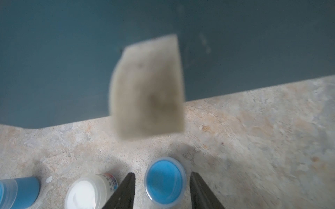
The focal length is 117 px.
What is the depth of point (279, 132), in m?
0.12
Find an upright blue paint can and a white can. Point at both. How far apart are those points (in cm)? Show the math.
Upright blue paint can: at (165, 183), depth ~ 8.9 cm
White can: at (85, 193), depth ~ 10.1 cm
Offset across the image ~ 7.1 cm
Depth offset = 10.1 - 8.9 = 1.2 cm
Straight-line distance = sqrt(offset across the image**2 + depth offset**2) = sqrt(7.1**2 + 1.2**2) = 7.2 cm
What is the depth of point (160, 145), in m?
0.13
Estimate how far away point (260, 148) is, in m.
0.11
